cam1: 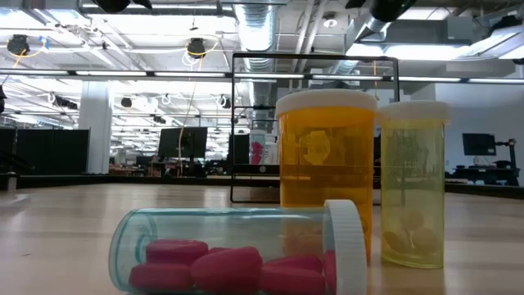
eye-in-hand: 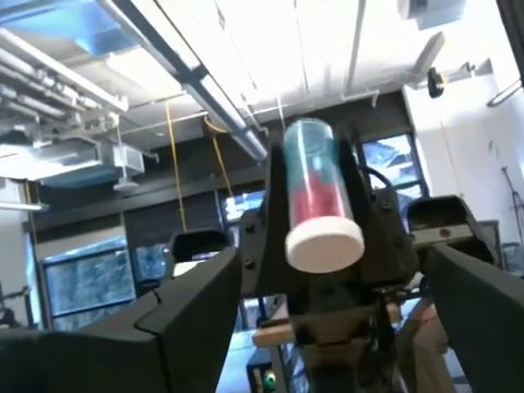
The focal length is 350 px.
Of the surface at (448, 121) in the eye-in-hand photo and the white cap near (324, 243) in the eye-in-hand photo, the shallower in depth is the white cap near (324, 243) in the eye-in-hand photo.
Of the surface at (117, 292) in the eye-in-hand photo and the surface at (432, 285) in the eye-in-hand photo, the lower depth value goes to the surface at (432, 285) in the eye-in-hand photo.
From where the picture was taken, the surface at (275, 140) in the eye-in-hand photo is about 15 cm away.
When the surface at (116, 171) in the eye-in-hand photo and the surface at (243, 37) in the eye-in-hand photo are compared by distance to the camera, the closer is the surface at (243, 37) in the eye-in-hand photo.
